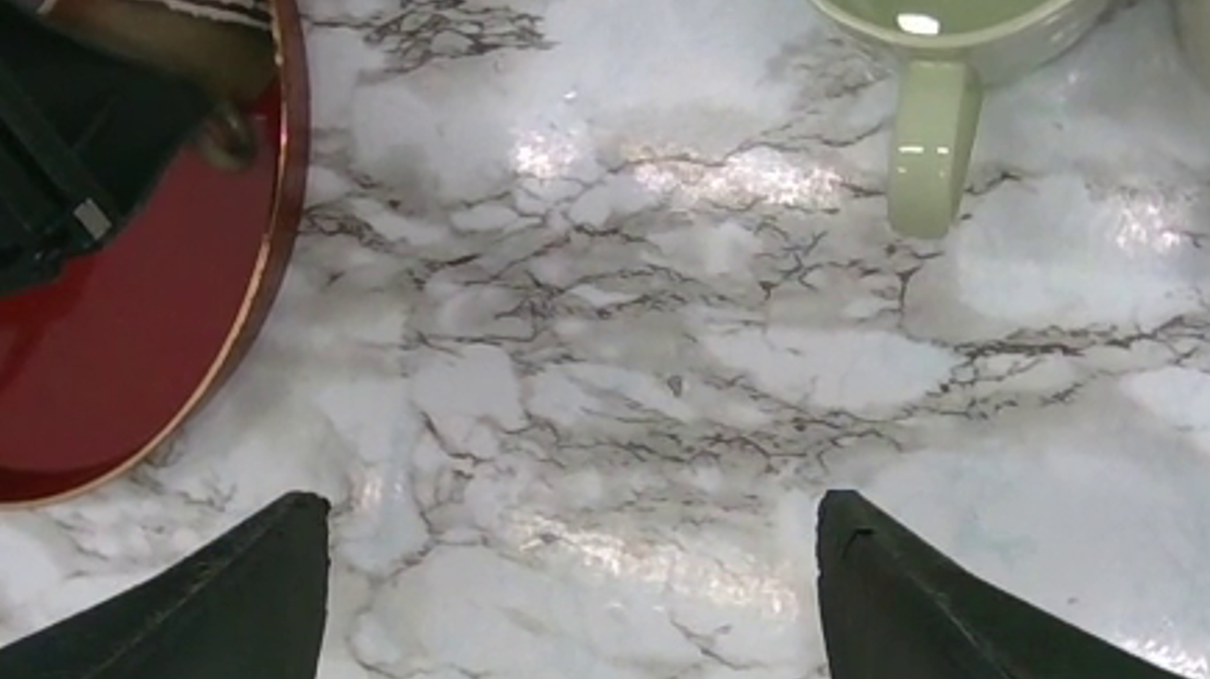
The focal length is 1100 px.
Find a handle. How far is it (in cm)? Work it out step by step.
Position in the image: (944, 96)
Opposite edges: (918, 238), (946, 62)
Size in pixels = √((946 - 918)² + (238 - 62)²) = 178 px
Real size ≈ 4.0 cm
Depth = focal length × real size / size in pixels = 1100 × 4.0 / 178 = 24.7 cm
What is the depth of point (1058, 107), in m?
0.305
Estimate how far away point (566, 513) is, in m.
0.370
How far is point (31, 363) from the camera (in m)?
0.443
